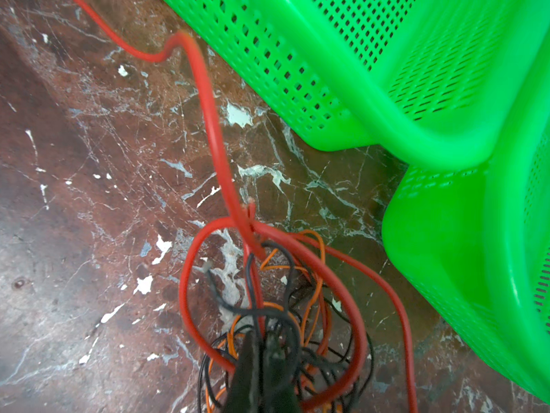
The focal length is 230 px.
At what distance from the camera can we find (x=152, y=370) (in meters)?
0.135

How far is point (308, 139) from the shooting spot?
0.172 metres

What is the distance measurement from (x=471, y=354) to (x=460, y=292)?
0.163 meters

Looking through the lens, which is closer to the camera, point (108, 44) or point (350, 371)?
point (350, 371)

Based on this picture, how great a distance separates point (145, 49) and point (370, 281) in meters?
0.236

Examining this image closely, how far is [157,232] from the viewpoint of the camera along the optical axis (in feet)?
0.467

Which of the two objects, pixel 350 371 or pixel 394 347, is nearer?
pixel 350 371

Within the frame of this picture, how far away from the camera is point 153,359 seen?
0.135 metres

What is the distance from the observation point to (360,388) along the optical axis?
7.50 inches

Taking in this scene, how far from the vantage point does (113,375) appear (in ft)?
0.415

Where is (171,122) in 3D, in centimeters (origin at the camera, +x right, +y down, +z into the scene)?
(-7.0, -5.3, 15.1)

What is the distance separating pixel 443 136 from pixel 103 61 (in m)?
0.191

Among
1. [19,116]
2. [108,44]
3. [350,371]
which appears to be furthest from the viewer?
[108,44]

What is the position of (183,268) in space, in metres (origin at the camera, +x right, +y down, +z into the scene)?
(-0.057, 0.036, 0.138)

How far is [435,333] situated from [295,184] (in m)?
0.189

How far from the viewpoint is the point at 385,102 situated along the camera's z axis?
0.091 metres

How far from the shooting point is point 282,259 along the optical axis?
174 millimetres

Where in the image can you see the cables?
(292,314)

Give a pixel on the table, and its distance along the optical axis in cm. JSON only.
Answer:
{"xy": [42, 214], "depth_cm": 12.0}

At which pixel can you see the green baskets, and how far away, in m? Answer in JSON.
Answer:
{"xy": [400, 136], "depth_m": 0.094}
